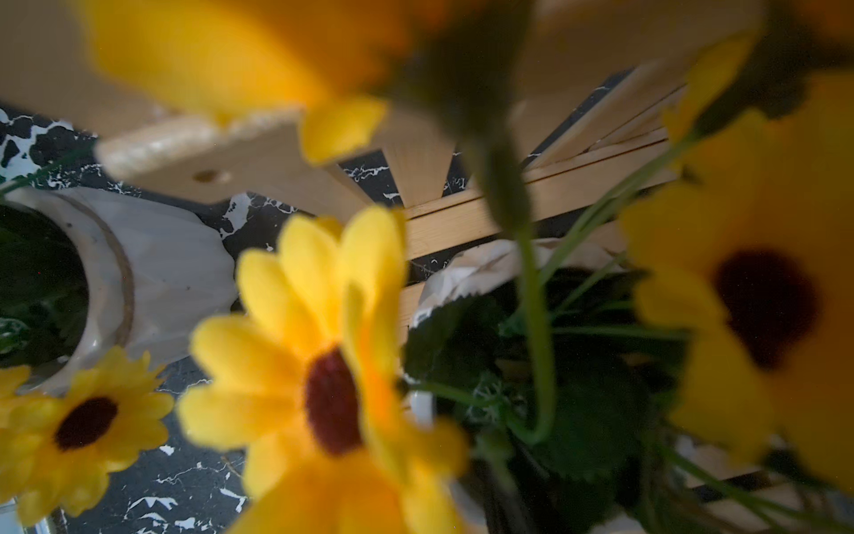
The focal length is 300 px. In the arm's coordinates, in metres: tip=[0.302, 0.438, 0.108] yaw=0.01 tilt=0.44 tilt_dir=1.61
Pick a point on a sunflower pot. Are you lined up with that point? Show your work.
Sunflower pot: pixel (158, 265)
Spot straight below the gripper: (418, 352)
Offset right in the image ≈ -0.119 m
Offset up in the image ≈ 0.050 m
Image right, in the arm's axes = (cos(yaw), sin(yaw)) = (cos(0.01), sin(0.01)) = (1.000, 0.010)
Image up, in the arm's axes = (-sin(yaw), cos(yaw)) = (-0.010, 1.000)
Move = offset right × image right + offset up × image up = -0.119 × (1.000, 0.010) + 0.050 × (-0.010, 1.000) = (-0.119, 0.049) m
New position = tip + move = (0.302, 0.438) + (-0.119, 0.049) = (0.183, 0.487) m
Length of the move = √((-0.119)² + 0.049²) = 0.129 m
Lined up (within 0.02 m)? 0.129 ≥ 0.02, so no
